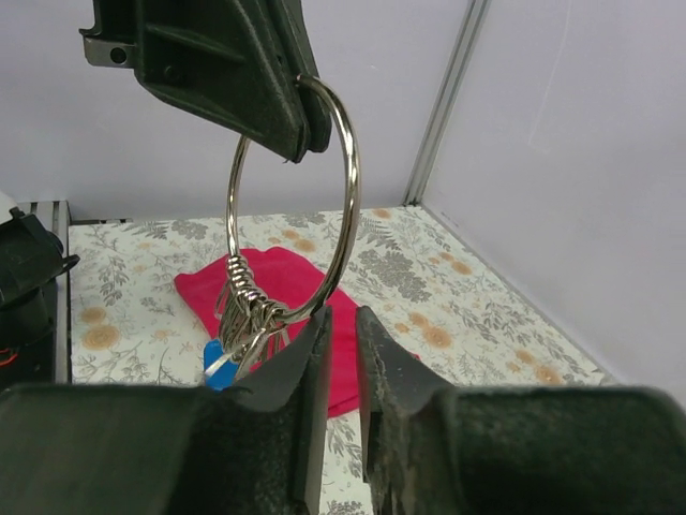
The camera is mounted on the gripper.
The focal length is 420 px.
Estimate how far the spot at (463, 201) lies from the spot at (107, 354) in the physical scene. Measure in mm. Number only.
725
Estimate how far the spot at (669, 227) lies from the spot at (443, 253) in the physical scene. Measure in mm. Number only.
365
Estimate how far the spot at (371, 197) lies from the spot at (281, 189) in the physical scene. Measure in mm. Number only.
231
